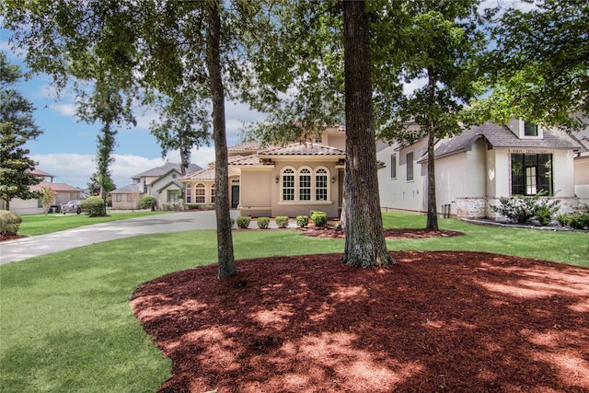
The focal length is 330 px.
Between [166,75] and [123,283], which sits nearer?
[123,283]

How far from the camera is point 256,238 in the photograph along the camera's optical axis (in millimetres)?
11953

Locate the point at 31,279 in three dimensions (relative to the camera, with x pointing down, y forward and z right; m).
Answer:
(1.74, 6.88, -5.51)

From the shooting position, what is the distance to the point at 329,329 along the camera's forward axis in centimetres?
361

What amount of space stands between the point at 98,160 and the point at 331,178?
74.8 ft

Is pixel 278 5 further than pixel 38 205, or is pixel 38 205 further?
pixel 38 205

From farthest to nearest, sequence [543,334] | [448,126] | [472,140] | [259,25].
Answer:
[472,140]
[448,126]
[259,25]
[543,334]

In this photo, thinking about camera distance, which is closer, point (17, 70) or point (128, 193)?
point (17, 70)

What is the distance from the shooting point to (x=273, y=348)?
3359mm

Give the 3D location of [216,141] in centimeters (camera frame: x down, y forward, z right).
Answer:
(-95, 564, -134)

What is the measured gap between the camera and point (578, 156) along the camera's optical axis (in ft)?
58.4

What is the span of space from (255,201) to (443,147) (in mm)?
11635

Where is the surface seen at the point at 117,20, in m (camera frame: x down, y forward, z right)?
(-3.23, 6.04, -3.26)

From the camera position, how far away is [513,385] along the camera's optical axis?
253cm

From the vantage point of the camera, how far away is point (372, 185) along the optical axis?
5.36 metres

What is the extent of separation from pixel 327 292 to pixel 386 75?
6413 mm

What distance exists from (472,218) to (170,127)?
105 ft

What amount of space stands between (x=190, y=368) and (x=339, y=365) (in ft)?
4.63

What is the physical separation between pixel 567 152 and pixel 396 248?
537 inches

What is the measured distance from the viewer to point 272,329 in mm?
3734

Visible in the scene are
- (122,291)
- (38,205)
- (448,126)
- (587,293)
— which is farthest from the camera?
(38,205)

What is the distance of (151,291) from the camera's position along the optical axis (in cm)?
563

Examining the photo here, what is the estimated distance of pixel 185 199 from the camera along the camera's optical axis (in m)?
34.4
